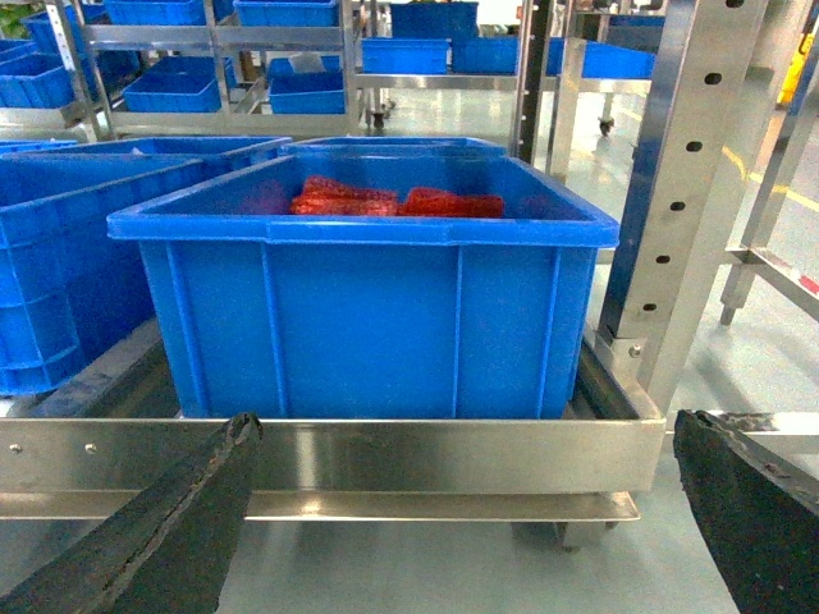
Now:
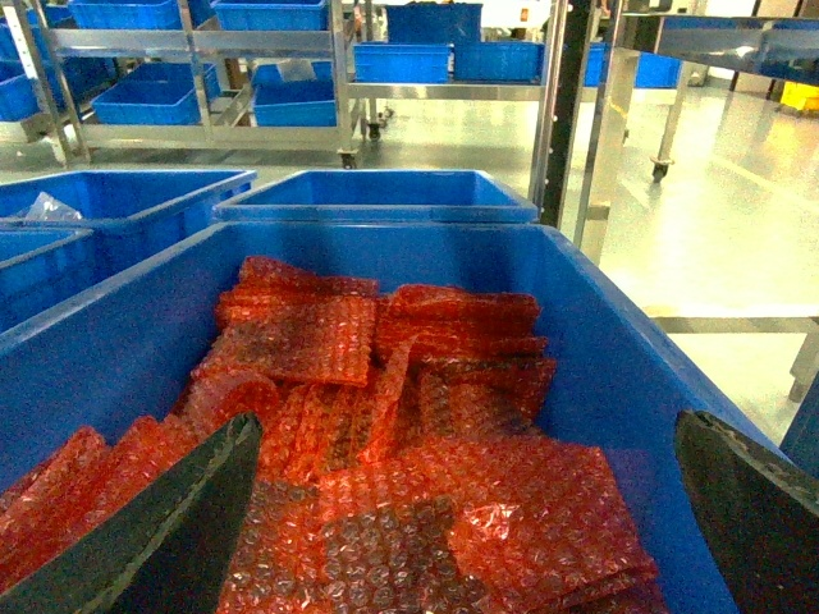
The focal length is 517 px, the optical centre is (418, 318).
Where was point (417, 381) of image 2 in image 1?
hidden
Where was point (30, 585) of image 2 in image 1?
on the gripper
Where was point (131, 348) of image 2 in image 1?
[255, 209]
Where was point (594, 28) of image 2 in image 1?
[555, 22]
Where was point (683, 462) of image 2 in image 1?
on the gripper
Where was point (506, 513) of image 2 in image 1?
hidden
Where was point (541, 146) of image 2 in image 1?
[517, 112]
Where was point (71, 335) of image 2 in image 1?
[235, 187]
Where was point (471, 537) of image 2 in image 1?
hidden
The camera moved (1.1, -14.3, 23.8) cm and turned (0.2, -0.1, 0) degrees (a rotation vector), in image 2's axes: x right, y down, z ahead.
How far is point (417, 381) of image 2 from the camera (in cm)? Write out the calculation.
Match in image 1: hidden, so can't triangulate
Estimated depth: about 40.3 cm
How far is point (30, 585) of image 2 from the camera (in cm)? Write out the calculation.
Match in image 1: it moves with the camera, so can't triangulate
Estimated depth: about 6.0 cm
